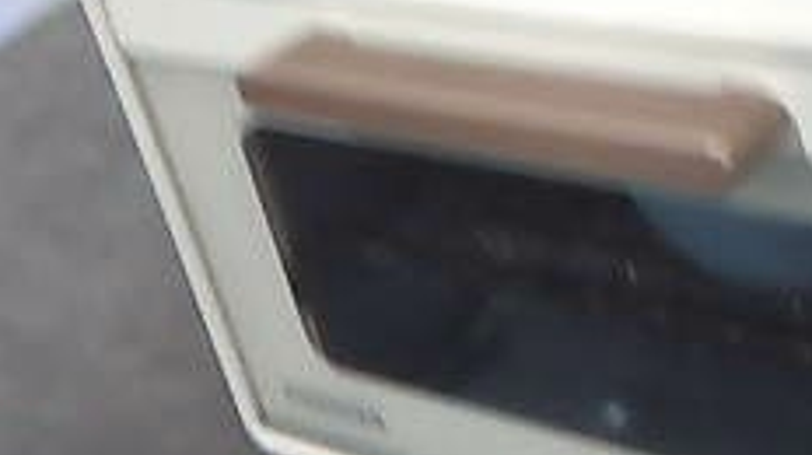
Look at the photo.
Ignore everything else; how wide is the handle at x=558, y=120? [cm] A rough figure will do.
2 cm.
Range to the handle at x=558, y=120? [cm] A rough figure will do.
34 cm.
